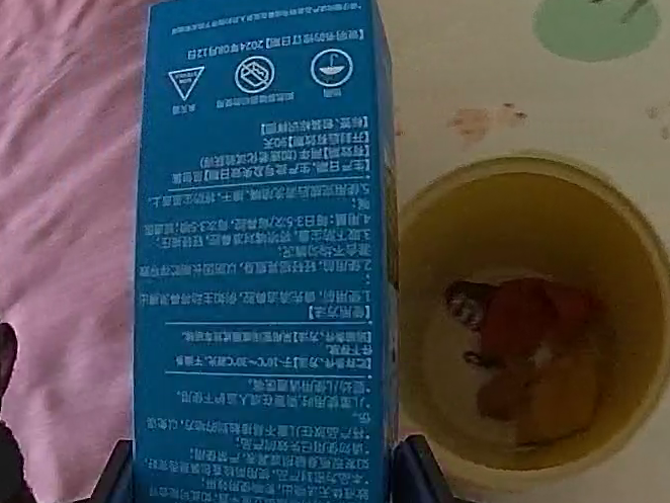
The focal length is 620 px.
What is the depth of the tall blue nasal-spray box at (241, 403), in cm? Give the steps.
True size ≈ 4.5 cm
Opposite edges: (134, 403), (395, 405)
Size in the image = sqrt((395 - 134)^2 + (405 - 403)^2) = 261 px
Distance = focal length * true size / size in the image = 620 * 4.5 / 261 = 10.7 cm
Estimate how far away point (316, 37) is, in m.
0.102
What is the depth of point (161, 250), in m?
0.109
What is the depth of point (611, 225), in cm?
49.7
